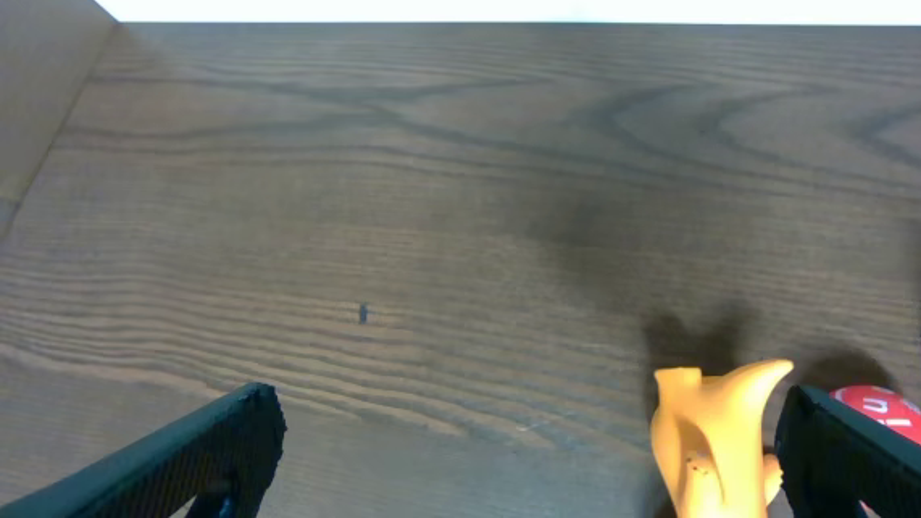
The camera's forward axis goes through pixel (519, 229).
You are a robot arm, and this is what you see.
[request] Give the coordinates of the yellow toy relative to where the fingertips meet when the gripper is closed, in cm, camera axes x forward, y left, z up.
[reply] (16.6, -10.2, -9.2)
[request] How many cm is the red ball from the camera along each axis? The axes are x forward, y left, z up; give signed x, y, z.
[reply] (27.4, -18.7, -9.0)
